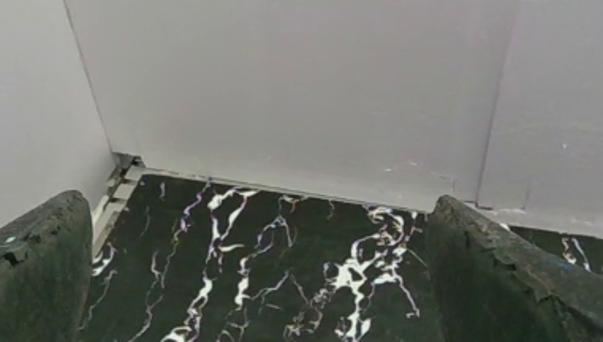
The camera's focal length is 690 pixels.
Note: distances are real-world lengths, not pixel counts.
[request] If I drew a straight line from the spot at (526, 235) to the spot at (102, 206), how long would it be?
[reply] ~16.7 in
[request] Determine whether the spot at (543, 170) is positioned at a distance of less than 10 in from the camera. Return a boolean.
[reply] False
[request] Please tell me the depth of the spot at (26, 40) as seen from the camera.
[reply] ~23.0 in
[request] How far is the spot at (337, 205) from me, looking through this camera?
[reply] ~27.2 in
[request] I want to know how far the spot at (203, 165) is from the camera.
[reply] ~29.0 in
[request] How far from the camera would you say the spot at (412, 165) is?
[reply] ~26.1 in
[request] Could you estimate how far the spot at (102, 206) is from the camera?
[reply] ~28.1 in
